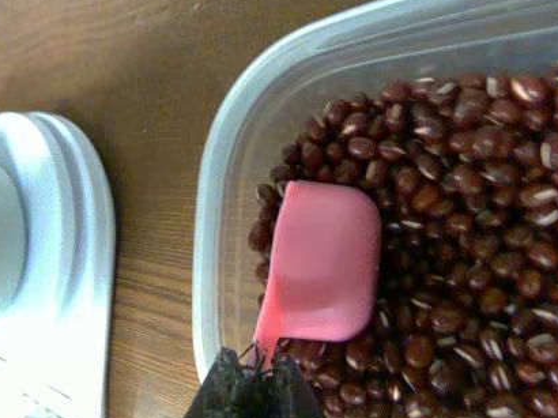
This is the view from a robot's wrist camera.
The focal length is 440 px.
Give the depth of the scoop at (317, 304) relative to the camera. Reply in plain English.
Answer:
Measured from the camera, the scoop at (317, 304) is 4.2 inches away.
what is distance of the scale at (37, 351) to the camera
Reply in plain English.
Answer:
The scale at (37, 351) appears at a camera distance of 10.4 inches.
Can u tell how long the scoop at (317, 304) is
Reply in plain English.
Answer:
The estimated length of the scoop at (317, 304) is 1.6 inches.
Is the scoop at (317, 304) more than 0.5 inches wide, edge to edge? Return a boolean.
Answer:
true
